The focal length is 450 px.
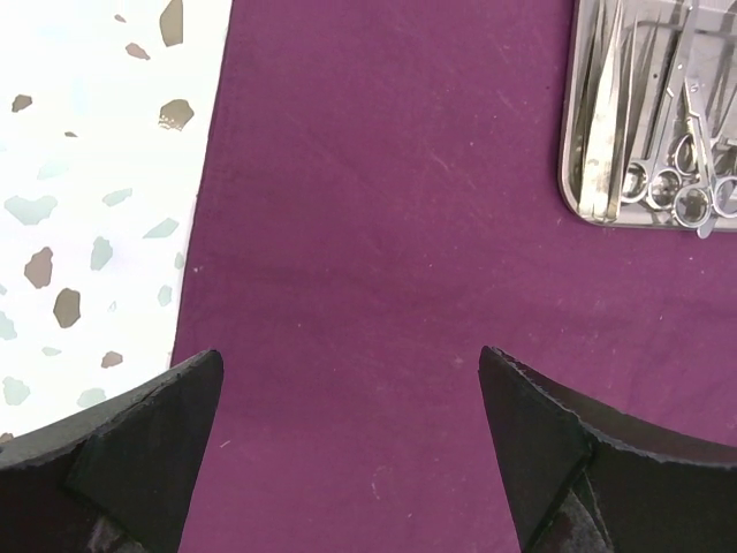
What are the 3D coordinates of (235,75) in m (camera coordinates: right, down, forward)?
(-0.072, -0.105, 0.228)

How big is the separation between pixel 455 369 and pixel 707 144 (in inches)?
9.09

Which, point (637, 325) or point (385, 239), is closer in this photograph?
point (385, 239)

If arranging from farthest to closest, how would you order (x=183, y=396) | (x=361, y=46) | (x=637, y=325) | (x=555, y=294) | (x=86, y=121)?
(x=637, y=325) > (x=555, y=294) > (x=361, y=46) > (x=86, y=121) > (x=183, y=396)

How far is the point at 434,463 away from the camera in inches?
11.46

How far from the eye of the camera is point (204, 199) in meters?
0.232

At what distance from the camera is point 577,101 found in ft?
0.889

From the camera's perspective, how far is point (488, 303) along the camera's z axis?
0.281m

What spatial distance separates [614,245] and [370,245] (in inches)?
6.59

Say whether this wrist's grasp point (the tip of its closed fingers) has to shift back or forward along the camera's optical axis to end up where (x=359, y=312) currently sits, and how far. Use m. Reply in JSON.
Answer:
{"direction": "forward", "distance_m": 0.114}

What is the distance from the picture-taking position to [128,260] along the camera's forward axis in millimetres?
229

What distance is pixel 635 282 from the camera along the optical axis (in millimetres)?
306

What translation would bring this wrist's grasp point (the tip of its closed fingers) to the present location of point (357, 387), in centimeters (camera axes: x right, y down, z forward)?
(-0.3, 4.0, 12.1)

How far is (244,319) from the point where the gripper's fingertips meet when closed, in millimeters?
118

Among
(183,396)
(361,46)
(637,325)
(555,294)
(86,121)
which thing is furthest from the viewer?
(637,325)

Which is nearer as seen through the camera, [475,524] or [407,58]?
[407,58]

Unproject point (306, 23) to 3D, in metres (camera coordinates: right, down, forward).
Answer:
(-0.036, -0.134, 0.232)

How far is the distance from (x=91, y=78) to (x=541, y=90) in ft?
0.802

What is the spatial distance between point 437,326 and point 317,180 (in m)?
0.112

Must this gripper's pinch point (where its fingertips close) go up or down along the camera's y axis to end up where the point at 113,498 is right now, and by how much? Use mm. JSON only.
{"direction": "down", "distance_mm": 17}

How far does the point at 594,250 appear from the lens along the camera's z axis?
294mm

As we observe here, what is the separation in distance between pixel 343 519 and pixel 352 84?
0.851 feet

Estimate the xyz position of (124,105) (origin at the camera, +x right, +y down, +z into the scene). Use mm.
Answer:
(-123, -86, 218)

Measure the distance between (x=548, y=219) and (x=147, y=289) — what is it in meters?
0.237

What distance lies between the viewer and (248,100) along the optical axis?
231 mm

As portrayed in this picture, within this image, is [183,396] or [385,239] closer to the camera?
[183,396]

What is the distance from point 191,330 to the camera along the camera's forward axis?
0.789ft
